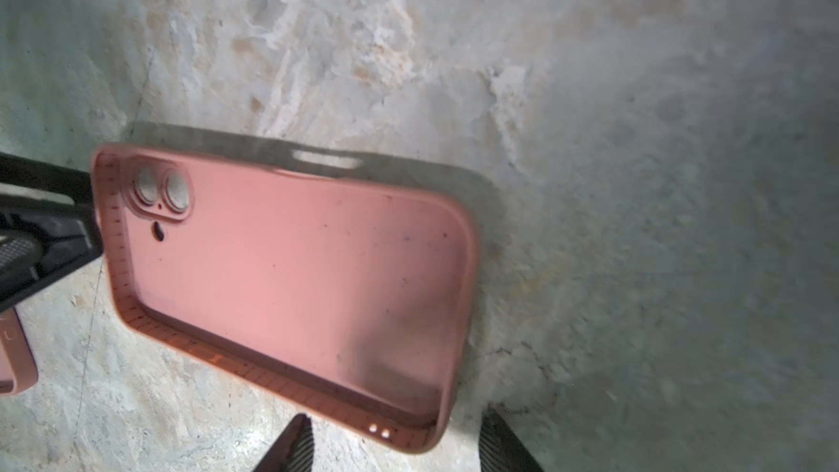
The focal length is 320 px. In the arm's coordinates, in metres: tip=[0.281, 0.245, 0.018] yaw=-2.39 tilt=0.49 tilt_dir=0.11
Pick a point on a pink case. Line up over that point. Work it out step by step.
Pink case: pixel (306, 279)
Going straight down, the gripper lands at: (403, 408)
Offset right in the picture ≈ -0.035 m
Offset up in the picture ≈ 0.038 m
Picture right, in the arm's axes = (cos(yaw), sin(yaw)) = (cos(-2.39), sin(-2.39)) = (-0.731, -0.683)
Picture up, in the arm's axes = (-sin(yaw), cos(yaw)) = (0.683, -0.731)
Move = offset right × picture right + offset up × picture up = -0.035 × (-0.731, -0.683) + 0.038 × (0.683, -0.731) = (0.052, -0.004) m
Target = tip + move = (0.281, 0.245) + (0.052, -0.004) = (0.333, 0.241) m
Distance to move = √(0.052² + (-0.004)²) = 0.052 m
Lined up before the move (within 0.02 m)? 0.052 ≥ 0.02, so no
